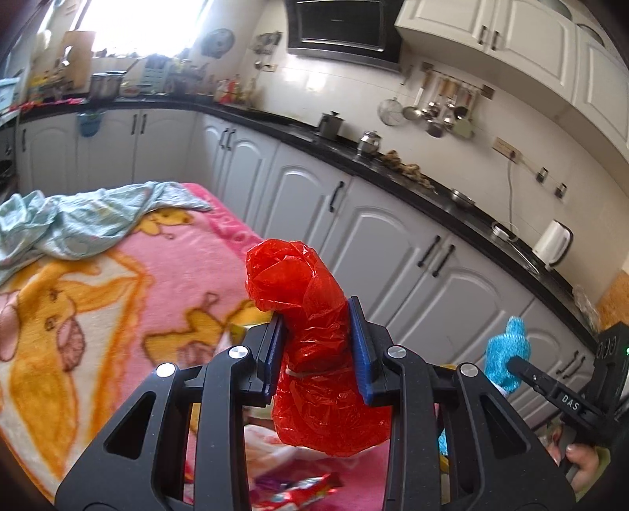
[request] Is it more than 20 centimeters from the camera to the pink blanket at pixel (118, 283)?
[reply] yep
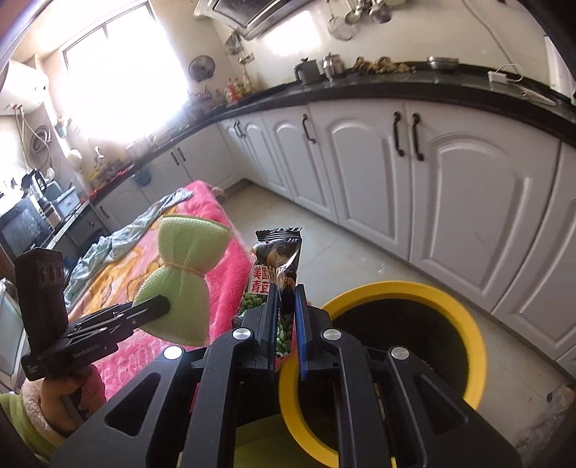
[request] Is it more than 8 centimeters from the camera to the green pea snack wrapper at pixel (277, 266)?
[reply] yep
